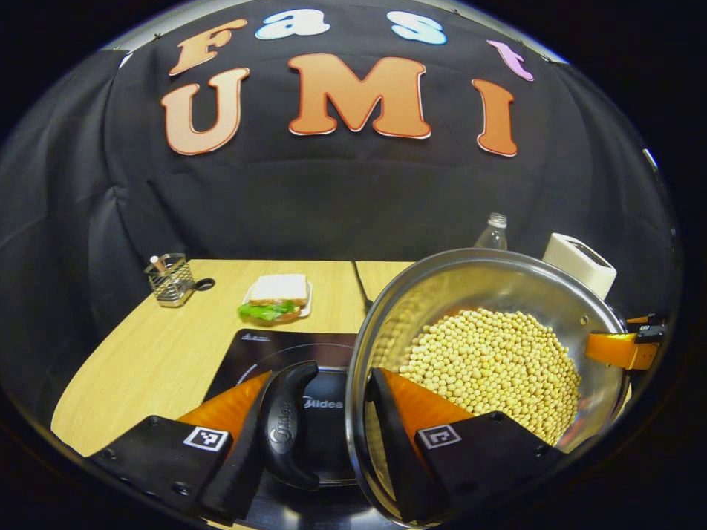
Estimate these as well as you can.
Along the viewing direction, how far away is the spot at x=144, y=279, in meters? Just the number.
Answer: 0.577
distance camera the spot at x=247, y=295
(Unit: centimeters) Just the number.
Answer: 46.1
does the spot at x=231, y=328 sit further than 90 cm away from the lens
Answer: no
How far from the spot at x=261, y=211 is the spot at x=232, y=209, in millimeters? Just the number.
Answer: 92
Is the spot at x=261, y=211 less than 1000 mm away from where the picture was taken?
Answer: yes
